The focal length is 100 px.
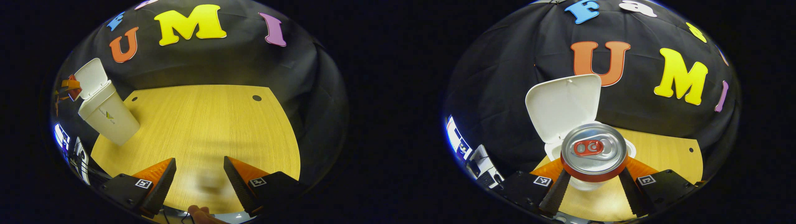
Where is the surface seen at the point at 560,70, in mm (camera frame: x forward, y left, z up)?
(477, 195, 280)

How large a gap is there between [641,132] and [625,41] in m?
0.592

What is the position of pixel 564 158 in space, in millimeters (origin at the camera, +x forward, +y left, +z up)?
(88, 32, -49)

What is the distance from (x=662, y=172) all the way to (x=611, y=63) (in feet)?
1.550

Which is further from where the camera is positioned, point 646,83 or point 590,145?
point 646,83

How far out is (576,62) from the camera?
1.426 feet

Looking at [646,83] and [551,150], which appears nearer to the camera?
[551,150]

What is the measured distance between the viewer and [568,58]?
42.9 cm

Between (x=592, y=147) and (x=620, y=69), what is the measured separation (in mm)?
426

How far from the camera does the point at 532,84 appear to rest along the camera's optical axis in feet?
1.850

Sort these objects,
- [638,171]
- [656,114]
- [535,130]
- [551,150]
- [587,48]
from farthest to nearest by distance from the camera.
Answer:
[535,130]
[656,114]
[587,48]
[551,150]
[638,171]

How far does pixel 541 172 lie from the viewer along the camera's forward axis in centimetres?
7.8

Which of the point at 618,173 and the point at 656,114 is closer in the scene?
the point at 618,173

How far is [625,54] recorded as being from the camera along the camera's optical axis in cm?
35.6

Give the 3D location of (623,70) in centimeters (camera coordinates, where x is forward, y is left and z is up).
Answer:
(40.1, -12.6, 22.8)

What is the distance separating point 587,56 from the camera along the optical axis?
404 mm

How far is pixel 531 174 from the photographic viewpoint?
0.210 ft

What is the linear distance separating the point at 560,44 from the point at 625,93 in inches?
18.57

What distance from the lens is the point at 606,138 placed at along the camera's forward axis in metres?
0.101

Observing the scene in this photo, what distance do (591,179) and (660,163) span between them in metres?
0.558

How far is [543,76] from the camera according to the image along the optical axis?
519 millimetres

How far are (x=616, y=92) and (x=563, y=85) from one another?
0.312m

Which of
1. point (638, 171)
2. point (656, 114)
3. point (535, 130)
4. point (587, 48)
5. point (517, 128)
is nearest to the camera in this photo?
point (638, 171)
